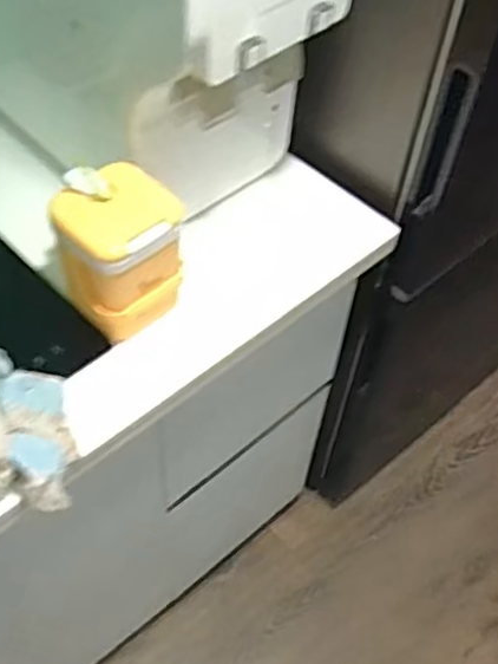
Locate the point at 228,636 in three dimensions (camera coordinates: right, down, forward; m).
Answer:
(-0.042, 0.657, 1.531)

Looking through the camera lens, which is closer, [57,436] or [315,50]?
[57,436]

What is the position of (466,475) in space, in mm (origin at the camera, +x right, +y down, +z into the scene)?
(542, 362, 1867)

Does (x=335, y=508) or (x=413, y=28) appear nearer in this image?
(x=413, y=28)

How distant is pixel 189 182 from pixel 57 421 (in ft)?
1.122

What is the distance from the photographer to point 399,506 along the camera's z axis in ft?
5.930

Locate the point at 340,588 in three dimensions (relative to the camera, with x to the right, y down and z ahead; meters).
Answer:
(0.211, 0.588, 1.654)

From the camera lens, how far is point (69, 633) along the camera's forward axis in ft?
4.166

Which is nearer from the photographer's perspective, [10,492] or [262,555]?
[10,492]

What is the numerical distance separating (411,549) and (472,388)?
0.478m

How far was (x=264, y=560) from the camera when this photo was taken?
1.655 metres

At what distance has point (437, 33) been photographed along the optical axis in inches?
35.33

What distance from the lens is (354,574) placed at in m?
1.682

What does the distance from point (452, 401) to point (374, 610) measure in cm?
60.3

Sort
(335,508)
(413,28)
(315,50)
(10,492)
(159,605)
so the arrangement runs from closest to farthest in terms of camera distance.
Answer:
(10,492) < (413,28) < (315,50) < (159,605) < (335,508)

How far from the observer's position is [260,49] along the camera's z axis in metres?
0.776

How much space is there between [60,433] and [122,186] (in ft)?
0.922

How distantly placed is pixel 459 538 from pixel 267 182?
1.086 meters

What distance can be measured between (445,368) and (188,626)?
919 millimetres

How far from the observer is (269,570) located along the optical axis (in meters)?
1.645

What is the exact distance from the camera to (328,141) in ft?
3.566

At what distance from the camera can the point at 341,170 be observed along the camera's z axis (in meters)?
1.102

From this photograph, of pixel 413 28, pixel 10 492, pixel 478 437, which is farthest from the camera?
pixel 478 437
